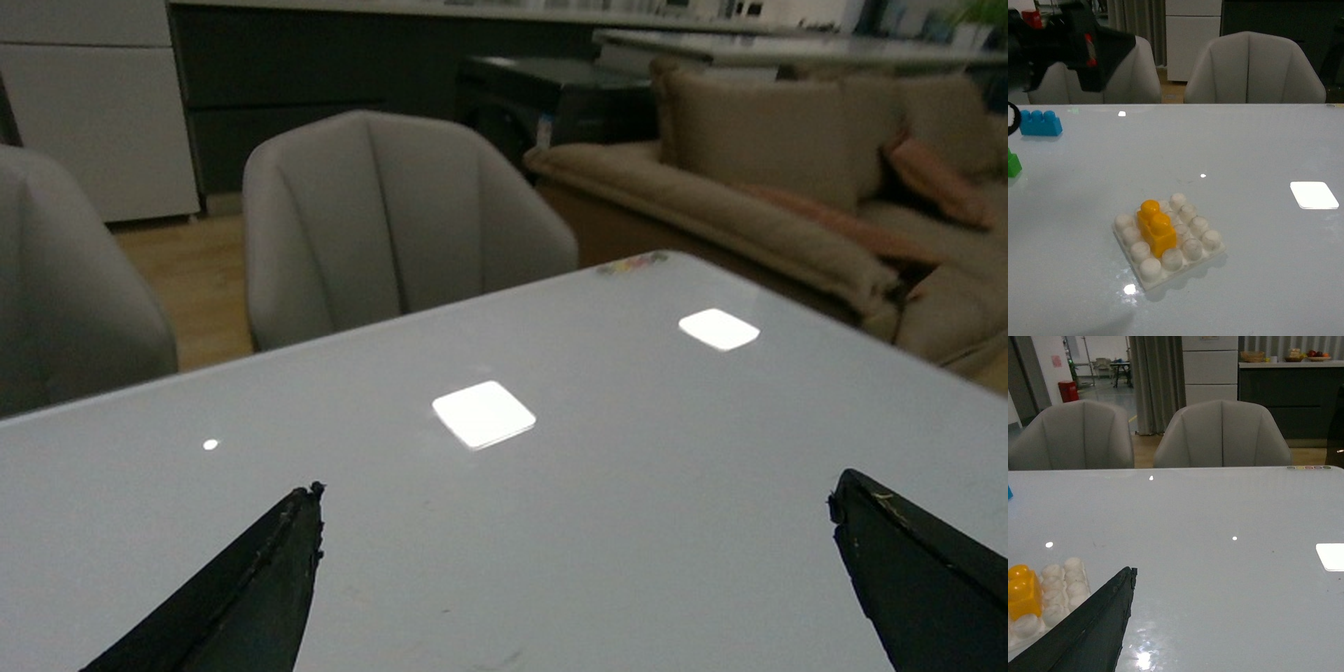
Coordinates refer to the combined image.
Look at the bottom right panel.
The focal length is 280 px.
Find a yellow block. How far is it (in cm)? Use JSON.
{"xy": [1021, 590], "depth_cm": 35.9}
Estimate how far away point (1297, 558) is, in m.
0.511
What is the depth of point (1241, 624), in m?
0.389
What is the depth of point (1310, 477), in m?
0.825
